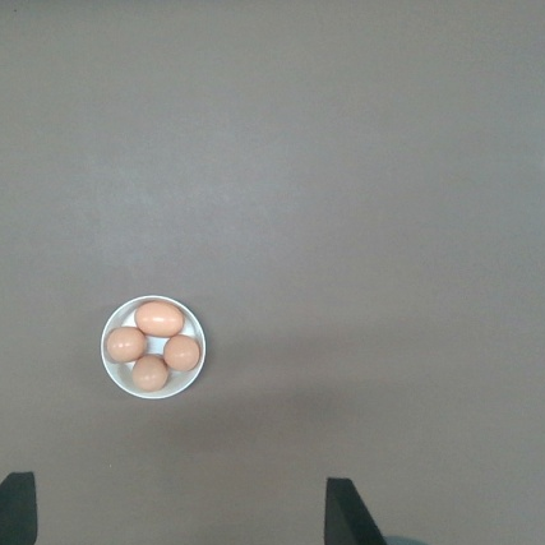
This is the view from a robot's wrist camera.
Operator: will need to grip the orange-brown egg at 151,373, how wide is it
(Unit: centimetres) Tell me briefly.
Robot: The real-world width of the orange-brown egg at 151,373 is close to 4.1 cm.
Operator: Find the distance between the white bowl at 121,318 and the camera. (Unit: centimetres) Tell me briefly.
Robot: The white bowl at 121,318 appears at a camera distance of 58.7 cm.
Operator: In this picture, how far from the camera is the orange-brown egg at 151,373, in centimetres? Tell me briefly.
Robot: Looking through the camera, the orange-brown egg at 151,373 is about 56.2 cm away.
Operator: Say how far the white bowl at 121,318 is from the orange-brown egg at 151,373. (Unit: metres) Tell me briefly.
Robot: From the white bowl at 121,318 to the orange-brown egg at 151,373 it is 0.077 m.
